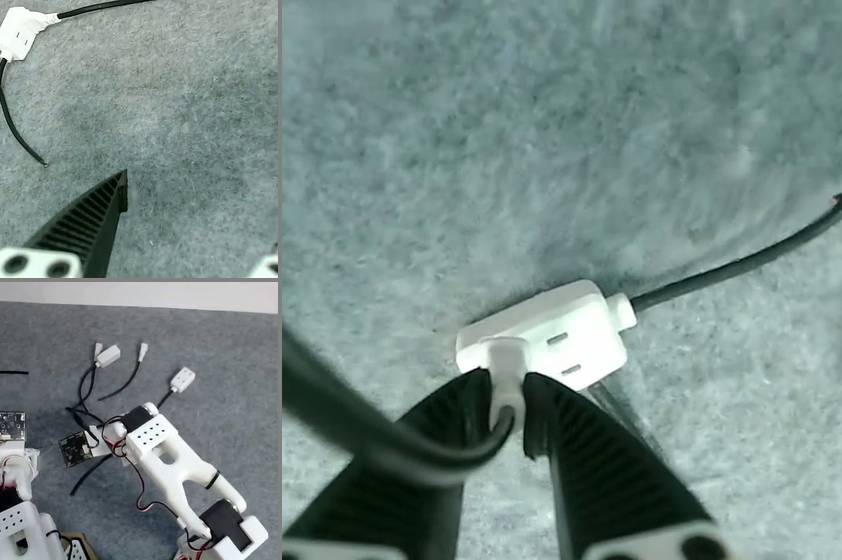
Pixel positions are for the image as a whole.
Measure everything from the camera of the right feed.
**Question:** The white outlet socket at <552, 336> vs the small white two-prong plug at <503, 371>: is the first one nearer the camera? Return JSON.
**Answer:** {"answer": false}

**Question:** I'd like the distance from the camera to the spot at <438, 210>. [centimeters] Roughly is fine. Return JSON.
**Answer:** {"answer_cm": 15}

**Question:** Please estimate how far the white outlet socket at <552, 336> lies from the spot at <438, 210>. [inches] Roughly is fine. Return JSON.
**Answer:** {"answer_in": 2}

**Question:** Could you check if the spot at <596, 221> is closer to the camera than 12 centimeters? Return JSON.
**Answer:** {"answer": false}

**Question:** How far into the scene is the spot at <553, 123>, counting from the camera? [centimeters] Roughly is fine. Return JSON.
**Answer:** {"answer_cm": 15}

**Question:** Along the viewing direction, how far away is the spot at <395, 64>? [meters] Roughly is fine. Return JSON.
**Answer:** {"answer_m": 0.14}

